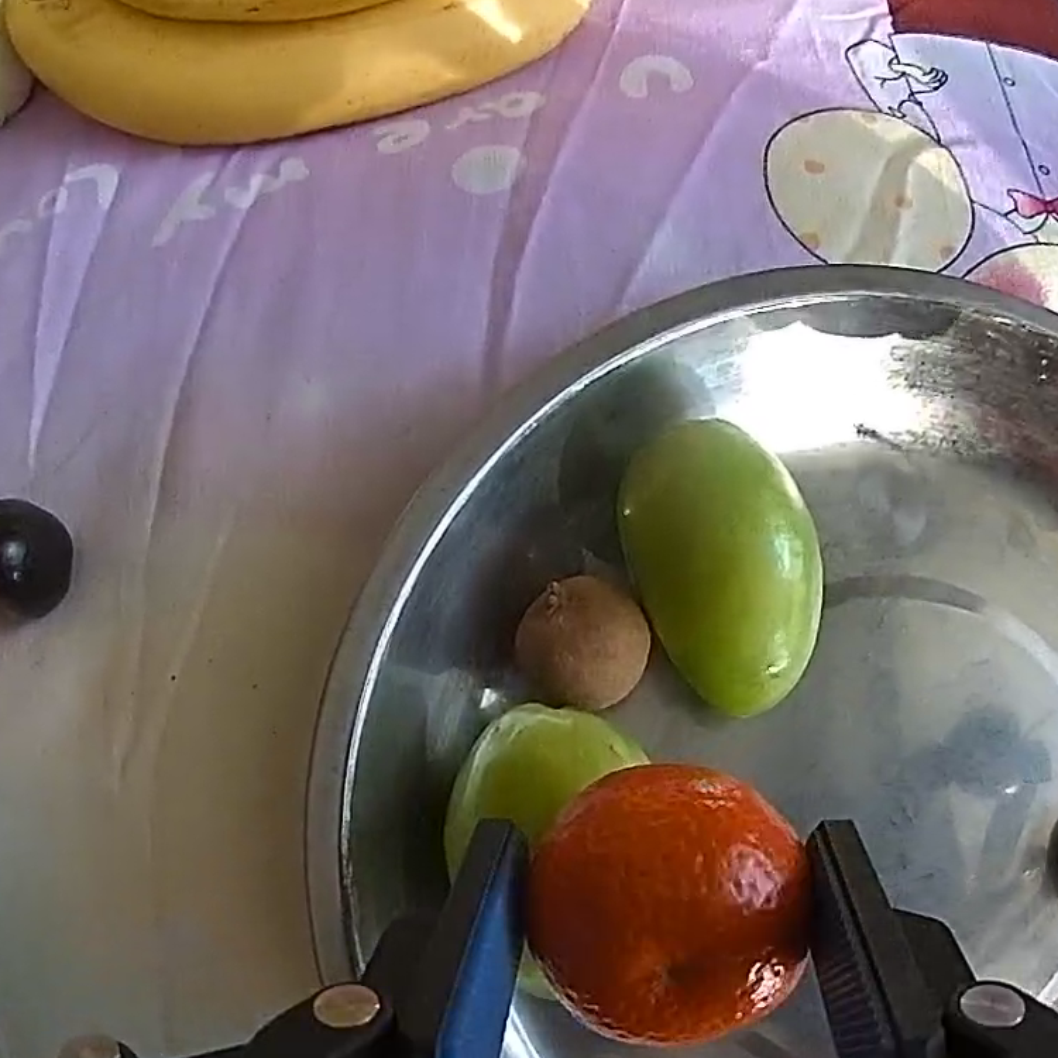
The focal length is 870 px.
Coming at the green mango from the same side as the pale green fruit seen at column 539, row 770: is that the right or left in the camera image?
(A) right
(B) left
B
If we cropped this photo down to only its left half, would the green mango still be in it?
(A) yes
(B) no
B
If this photo were rotated 180 degrees, which would then sit nearer the top edge, the small brown fruit seen at column 581, row 643 or the orange mandarin seen at column 670, row 900?
(A) the small brown fruit
(B) the orange mandarin
B
In a depth map coloured red for near and blue for far, would the small brown fruit seen at column 581, row 643 be bluer than the orange mandarin seen at column 670, row 900?
(A) yes
(B) no
A
Sorting objects by depth in ascending order, with depth measured from the camera, which comes last, the small brown fruit seen at column 581, row 643 or the orange mandarin seen at column 670, row 900?
(A) the small brown fruit
(B) the orange mandarin
A
